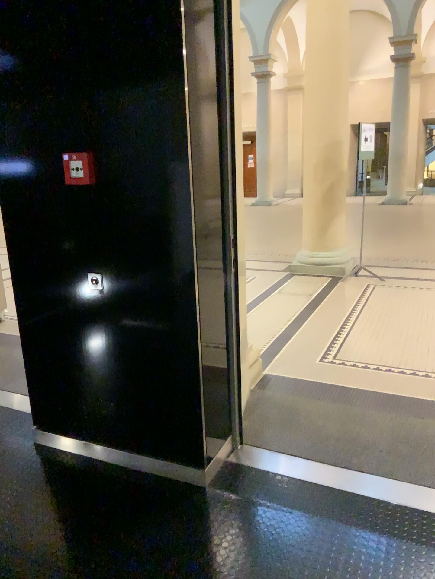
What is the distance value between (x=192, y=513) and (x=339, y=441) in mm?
908

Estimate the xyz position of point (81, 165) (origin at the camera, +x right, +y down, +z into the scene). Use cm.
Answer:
(-58, -50, 206)

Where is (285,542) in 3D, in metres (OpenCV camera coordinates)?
(0.27, 1.03, 1.90)

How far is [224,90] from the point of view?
6.86ft

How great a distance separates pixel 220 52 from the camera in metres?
2.04

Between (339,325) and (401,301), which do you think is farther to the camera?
(401,301)

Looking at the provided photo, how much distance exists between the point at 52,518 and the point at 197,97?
74.4 inches

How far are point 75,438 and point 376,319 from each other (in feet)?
9.61

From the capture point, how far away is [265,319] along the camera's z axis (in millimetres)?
4590

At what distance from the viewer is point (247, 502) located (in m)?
2.12

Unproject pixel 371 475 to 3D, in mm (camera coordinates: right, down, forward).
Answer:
(732, 908, 2273)

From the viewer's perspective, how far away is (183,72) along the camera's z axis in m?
1.83

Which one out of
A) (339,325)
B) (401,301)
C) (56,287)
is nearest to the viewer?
(56,287)

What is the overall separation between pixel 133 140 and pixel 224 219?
1.79 feet

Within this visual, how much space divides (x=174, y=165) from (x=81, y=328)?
937 mm

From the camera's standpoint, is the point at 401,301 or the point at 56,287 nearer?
the point at 56,287

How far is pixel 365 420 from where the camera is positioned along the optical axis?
9.00ft

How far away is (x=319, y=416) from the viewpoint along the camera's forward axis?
2812 mm

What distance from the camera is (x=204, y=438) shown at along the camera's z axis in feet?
7.62

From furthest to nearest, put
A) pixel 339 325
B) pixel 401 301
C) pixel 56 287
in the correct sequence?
pixel 401 301
pixel 339 325
pixel 56 287

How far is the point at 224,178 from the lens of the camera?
2.18m

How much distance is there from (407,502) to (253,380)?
4.47 ft
